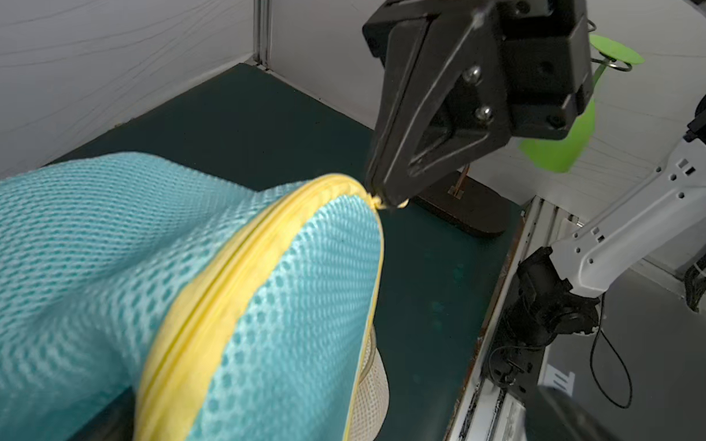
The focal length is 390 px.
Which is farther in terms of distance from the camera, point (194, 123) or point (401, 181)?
point (194, 123)

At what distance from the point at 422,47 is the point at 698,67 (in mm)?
634

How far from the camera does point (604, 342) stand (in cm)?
62.3

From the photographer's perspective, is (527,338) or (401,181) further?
(527,338)

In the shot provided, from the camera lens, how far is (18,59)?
0.531m

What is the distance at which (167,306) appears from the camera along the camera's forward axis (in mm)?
80

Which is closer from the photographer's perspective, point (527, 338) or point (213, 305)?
point (213, 305)

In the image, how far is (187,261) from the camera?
3.39 inches

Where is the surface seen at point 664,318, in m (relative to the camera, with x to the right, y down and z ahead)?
(0.516, 0.149, 0.675)

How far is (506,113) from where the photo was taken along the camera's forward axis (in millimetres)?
178

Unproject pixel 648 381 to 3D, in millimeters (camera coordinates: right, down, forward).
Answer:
(428, 217, 597)

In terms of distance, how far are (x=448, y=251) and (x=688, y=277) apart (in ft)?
1.428

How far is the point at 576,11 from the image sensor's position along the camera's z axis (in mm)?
148

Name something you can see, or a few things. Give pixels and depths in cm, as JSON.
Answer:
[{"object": "bag", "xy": [46, 304], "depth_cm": 9.5}]

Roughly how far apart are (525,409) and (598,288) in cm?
18.2

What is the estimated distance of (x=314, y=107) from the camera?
2.799 feet

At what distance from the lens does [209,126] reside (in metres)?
0.756

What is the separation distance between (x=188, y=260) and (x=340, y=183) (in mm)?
45
